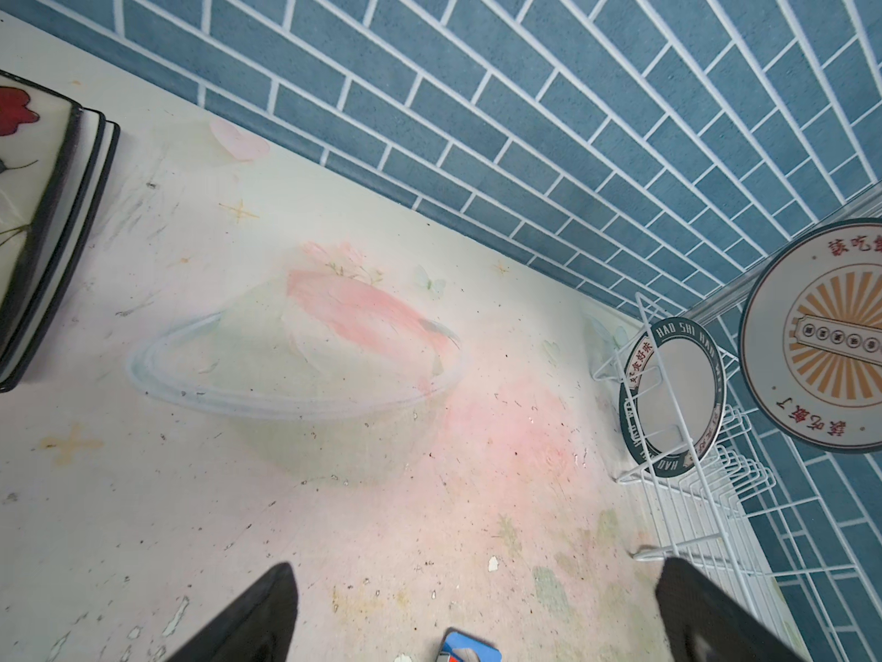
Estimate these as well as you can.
Q: lateral offset of the round white plate at pixel 855,332 from the end effector's fingertips. (in cm) Return JSON. Use signs: + is right.
Answer:
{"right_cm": 34}
After a 10 cm push forward along its pointing axis, is the end effector still shy of the round white plate at pixel 855,332? Return JSON.
Answer:
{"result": true}
